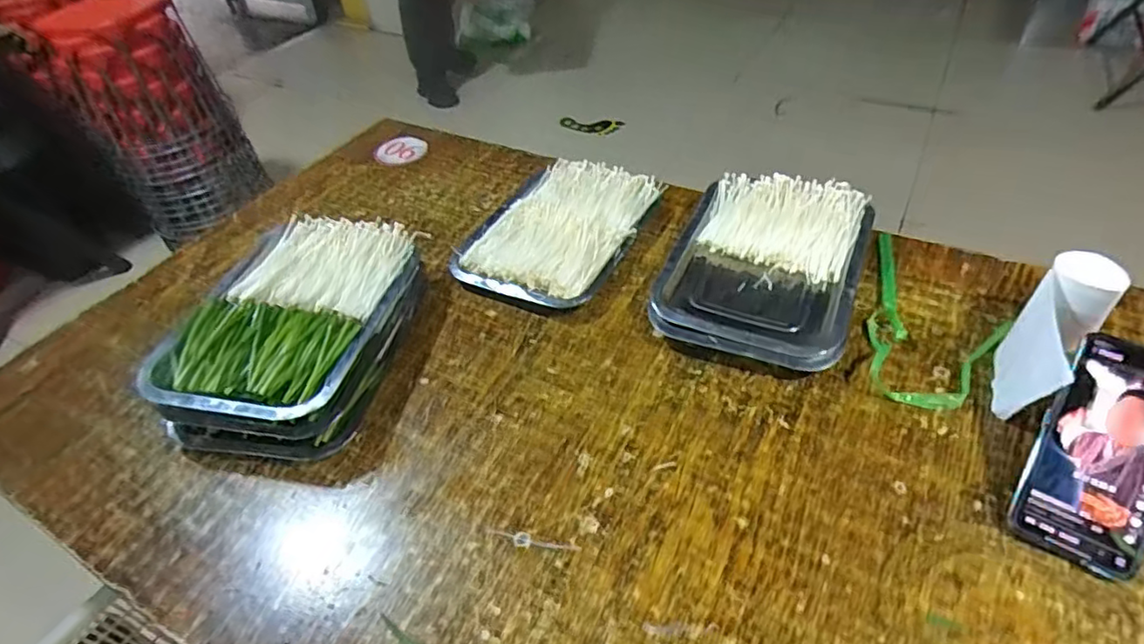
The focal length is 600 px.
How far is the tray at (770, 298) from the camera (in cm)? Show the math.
Endpoints: (651, 286), (848, 334)
Actual size ≈ 22.0 cm
Apparent size = sqrt((848 - 651)^2 + (334 - 286)^2) = 203 px
Distance = focal length * actual size / apparent size = 600 * 22.0 / 203 = 65.0 cm
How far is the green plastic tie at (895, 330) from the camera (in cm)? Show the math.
Endpoints: (876, 238), (1009, 331)
Actual size ≈ 15.9 cm
Apparent size = sqrt((1009 - 876)^2 + (331 - 238)^2) = 162 px
Distance = focal length * actual size / apparent size = 600 * 15.9 / 162 = 58.9 cm
